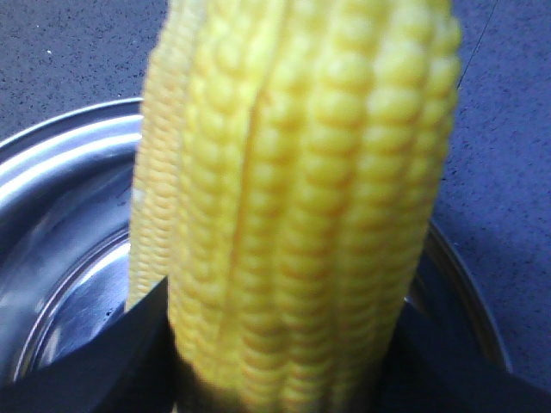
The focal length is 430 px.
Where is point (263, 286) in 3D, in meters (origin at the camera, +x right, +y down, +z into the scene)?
(-0.002, 0.016, 0.072)

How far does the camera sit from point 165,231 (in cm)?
12.1

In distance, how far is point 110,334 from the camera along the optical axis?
7.9 centimetres

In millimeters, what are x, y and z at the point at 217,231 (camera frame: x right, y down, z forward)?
(-10, 6, 71)

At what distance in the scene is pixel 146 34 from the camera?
1.047ft

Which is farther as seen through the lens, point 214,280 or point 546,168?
point 546,168

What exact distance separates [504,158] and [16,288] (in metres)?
0.30

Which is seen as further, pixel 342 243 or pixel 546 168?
pixel 546 168

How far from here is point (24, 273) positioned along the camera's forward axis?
8.02 inches

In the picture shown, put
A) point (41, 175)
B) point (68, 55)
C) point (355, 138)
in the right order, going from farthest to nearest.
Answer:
point (68, 55) → point (41, 175) → point (355, 138)

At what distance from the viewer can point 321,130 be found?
61 mm

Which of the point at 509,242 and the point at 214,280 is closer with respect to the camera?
the point at 214,280

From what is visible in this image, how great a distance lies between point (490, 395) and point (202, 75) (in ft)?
0.21

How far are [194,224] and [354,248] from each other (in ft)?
0.09

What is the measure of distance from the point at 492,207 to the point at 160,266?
0.777ft

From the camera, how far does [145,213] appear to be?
0.12 metres

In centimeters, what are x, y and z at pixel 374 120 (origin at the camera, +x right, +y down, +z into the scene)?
(1.4, -1.0, 6.2)

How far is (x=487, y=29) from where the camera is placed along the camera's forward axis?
13.04 inches

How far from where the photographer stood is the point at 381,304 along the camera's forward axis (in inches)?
3.07

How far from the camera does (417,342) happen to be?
0.08 metres

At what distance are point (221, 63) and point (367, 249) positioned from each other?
0.122ft

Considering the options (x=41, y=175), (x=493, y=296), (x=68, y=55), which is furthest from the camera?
(x=68, y=55)

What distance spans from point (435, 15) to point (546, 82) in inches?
12.20
